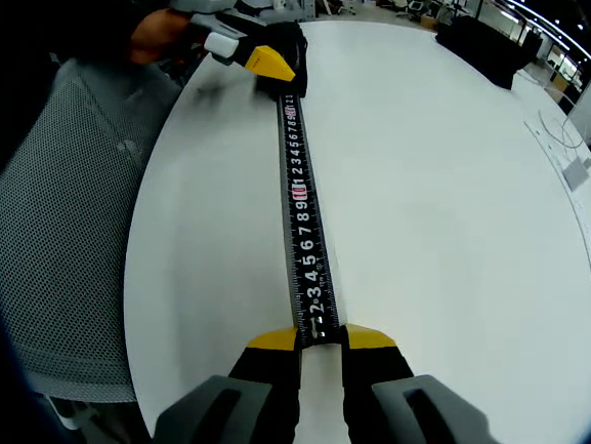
The spot at (482, 212) appears at a camera distance of 13.9 cm.
Relative to the camera, the spot at (303, 74) sits at a depth of 19.4 cm.
The z-distance from the camera to the spot at (337, 357) is 11.4 cm.
Looking through the camera, the spot at (411, 336) is about 11.3 cm away.
Of the spot at (206, 252) and the spot at (215, 172), the more remote from the camera is the spot at (215, 172).
